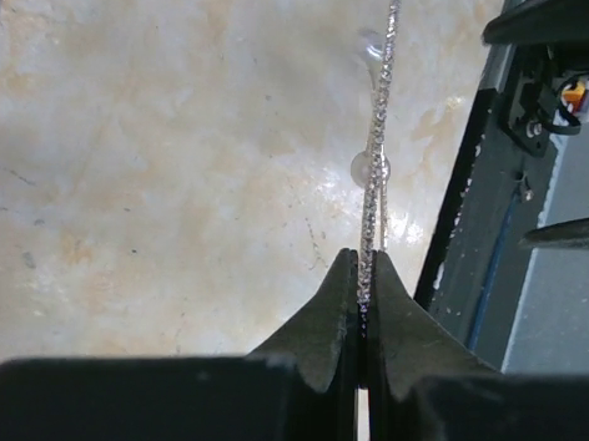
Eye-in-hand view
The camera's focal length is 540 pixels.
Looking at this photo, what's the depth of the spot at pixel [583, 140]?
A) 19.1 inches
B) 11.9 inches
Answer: A
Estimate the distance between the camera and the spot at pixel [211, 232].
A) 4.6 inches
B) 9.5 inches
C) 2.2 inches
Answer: B
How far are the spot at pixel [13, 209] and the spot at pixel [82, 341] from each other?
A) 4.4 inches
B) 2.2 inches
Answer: B
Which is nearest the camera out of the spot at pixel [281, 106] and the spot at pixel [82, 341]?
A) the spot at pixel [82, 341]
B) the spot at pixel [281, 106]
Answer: A
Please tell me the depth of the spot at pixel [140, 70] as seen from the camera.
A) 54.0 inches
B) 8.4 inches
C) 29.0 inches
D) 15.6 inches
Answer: B
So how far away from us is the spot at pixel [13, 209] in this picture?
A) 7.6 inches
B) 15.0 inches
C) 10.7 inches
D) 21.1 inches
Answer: A
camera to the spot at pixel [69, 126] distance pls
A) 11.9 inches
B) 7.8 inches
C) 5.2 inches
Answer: B
